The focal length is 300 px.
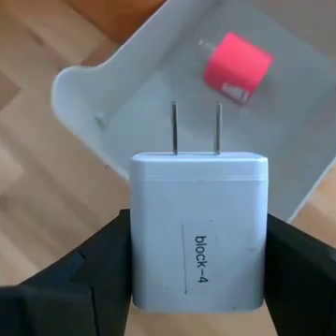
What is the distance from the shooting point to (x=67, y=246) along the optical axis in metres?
0.22

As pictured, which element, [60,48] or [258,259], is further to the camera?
[60,48]

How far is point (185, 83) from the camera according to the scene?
0.25 m

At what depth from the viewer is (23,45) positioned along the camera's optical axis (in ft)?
0.84

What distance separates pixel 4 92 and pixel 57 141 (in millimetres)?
64

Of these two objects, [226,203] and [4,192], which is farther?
[4,192]

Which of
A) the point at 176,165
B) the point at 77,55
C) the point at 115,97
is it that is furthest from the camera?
the point at 77,55

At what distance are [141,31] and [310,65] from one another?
14.9 cm

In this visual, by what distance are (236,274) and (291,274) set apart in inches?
0.59

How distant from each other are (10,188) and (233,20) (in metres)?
0.23

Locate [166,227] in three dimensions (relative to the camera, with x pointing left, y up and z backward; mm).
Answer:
(1, -16, -83)

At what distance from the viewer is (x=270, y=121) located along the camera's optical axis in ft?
0.79

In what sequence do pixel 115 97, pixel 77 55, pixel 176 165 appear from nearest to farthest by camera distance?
pixel 176 165 → pixel 115 97 → pixel 77 55

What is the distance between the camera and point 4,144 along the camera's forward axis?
0.776 ft

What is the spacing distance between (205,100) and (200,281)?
184 mm

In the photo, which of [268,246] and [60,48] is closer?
[268,246]

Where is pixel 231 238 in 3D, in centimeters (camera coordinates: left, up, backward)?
(-1.7, -1.9, -8.3)

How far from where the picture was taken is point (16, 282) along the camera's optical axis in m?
0.21

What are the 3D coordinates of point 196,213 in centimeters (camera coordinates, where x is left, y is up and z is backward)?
(-0.8, -1.2, -8.2)

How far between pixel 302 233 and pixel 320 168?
0.280 ft

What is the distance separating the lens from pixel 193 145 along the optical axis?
238 mm

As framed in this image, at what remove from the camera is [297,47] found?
25.7cm

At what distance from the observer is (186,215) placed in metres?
0.08
